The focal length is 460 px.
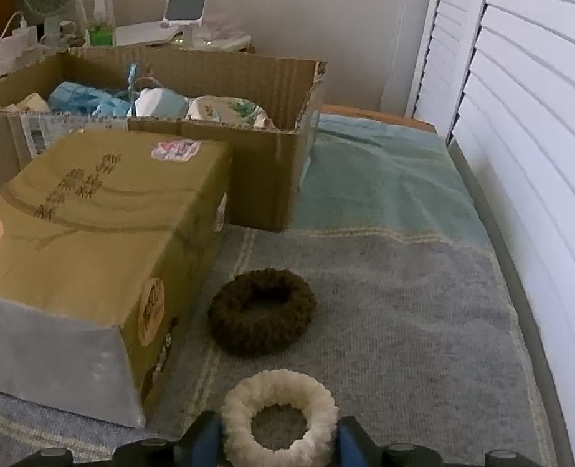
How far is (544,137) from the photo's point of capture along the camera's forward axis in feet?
0.84

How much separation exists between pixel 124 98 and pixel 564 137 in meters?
0.30

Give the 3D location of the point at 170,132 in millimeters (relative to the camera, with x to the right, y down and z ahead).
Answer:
(-59, -54, 231)

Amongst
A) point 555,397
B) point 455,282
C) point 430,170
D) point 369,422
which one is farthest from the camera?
point 430,170

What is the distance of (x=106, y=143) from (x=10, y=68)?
2.407 ft

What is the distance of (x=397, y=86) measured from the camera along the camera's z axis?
0.92 metres

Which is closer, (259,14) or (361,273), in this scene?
(361,273)

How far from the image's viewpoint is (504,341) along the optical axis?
8.01 inches

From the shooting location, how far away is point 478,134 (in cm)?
38.7

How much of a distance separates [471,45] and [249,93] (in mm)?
237

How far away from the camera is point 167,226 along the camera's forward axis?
0.533 feet

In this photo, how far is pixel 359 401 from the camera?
169 millimetres

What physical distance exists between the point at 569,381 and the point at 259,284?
0.16 m

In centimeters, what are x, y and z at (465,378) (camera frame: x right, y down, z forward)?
(7.7, 6.0, 18.2)

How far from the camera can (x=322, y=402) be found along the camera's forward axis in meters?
0.14

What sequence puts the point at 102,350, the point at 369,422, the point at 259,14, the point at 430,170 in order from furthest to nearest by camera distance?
1. the point at 259,14
2. the point at 430,170
3. the point at 369,422
4. the point at 102,350

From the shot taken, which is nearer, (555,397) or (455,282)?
(555,397)

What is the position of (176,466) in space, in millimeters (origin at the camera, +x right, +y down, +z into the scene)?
(-23, 47, 85)

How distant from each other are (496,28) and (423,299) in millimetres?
284

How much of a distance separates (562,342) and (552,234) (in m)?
0.06

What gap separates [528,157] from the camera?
27.8 centimetres

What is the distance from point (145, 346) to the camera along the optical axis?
5.67 inches
